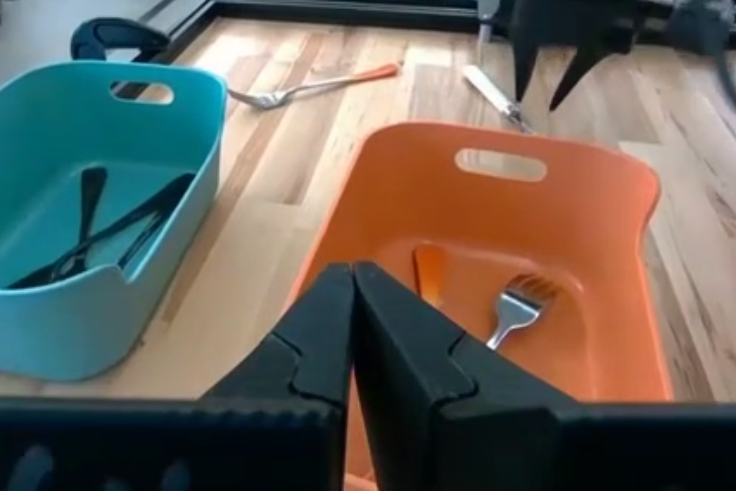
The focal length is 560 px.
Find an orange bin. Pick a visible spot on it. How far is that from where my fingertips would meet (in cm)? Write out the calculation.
Where the fingertips would meet: at (356, 289), depth ≈ 11.0 cm
Orange bin: at (529, 204), depth ≈ 31.0 cm
Forward = object depth − fingertip depth = 31.0 − 11.0 = 20.0 cm
Right of the fingertips ≈ 11.5 cm
Down from the fingertips ≈ -1.2 cm
Total distance = √(forward² + right² + down²) = √(20.0² + 11.5² + (-1.2)²) = 23.1 cm
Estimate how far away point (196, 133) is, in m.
0.387
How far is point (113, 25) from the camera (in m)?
0.553
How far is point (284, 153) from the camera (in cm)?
43.7
